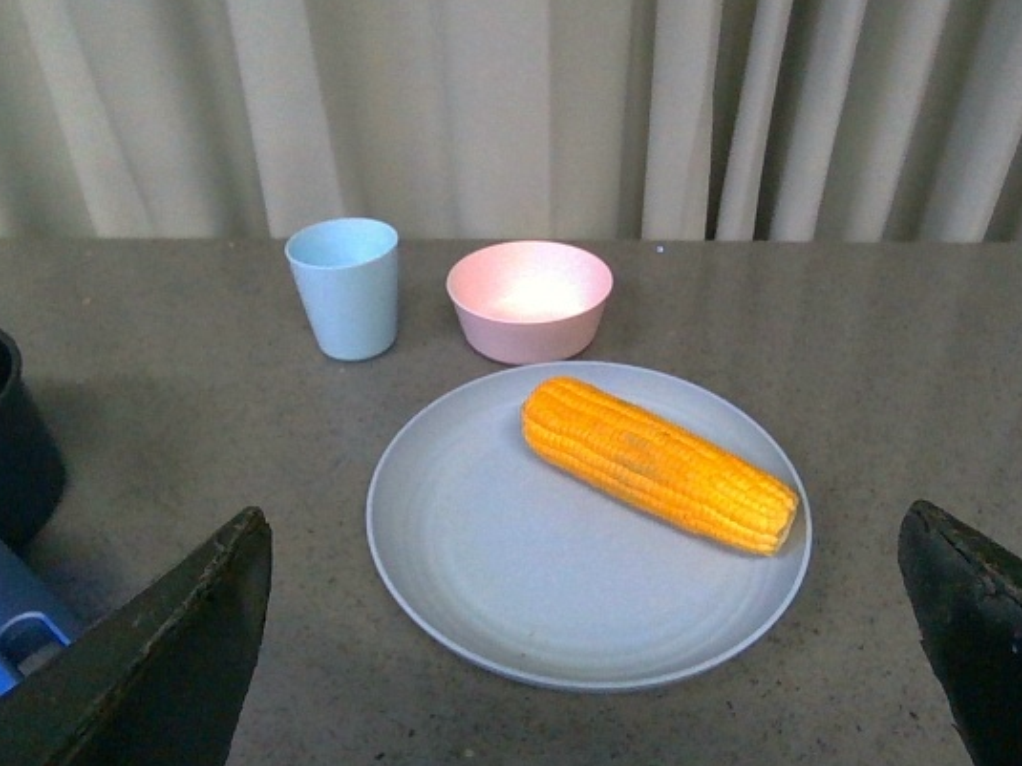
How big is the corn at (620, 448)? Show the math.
Physical size ≈ 15.4 cm
Edges: (523, 404), (789, 526)
Size in the image = sqrt((789 - 523)^2 + (526 - 404)^2) = 293 px
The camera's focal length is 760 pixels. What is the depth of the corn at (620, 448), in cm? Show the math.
Distance = focal length * physical size / size in the image = 760 * 15.4 / 293 = 39.9 cm
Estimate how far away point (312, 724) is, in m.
0.32
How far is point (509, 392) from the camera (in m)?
0.48
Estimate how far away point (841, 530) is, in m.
0.41
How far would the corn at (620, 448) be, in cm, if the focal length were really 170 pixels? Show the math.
Distance = focal length * physical size / size in the image = 170 * 15.4 / 293 = 8.9 cm
